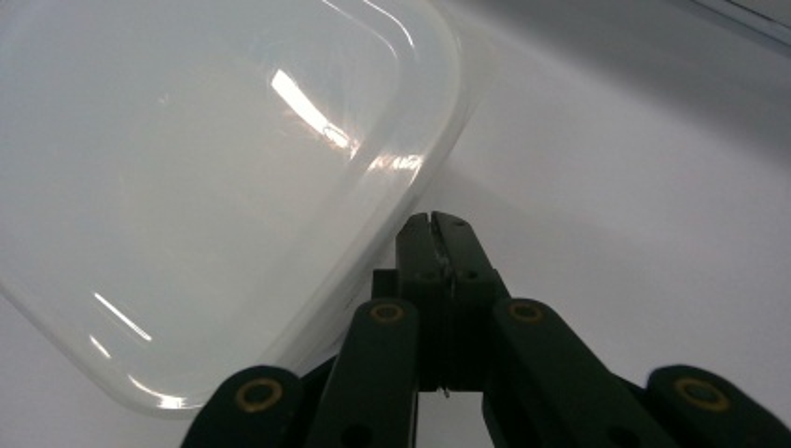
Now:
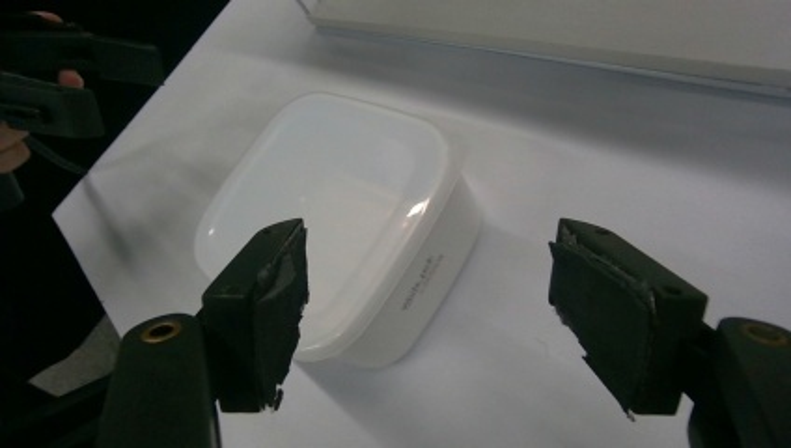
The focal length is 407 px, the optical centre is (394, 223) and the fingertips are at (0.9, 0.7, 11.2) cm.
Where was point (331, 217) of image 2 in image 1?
[225, 143]
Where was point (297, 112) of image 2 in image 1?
out of view
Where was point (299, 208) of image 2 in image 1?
[160, 113]
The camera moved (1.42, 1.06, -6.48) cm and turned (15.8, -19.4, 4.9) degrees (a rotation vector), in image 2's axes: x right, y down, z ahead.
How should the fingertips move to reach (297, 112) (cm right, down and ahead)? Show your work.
Same point in image 1: out of view, so can't triangulate
Depth: about 21.7 cm
Right of the camera = (x - centre x) * depth / focal length = (297 - 394) * 21.7 / 407 = -5.2 cm
Down from the camera = (y - centre y) * depth / focal length = (112 - 223) * 21.7 / 407 = -5.9 cm
Offset = (right, down, depth) - fingertips = (-5.2, -5.9, 21.7) - (0.9, 0.7, 11.2) = (-6.1, -6.6, 10.5) cm
Between the fingers? no
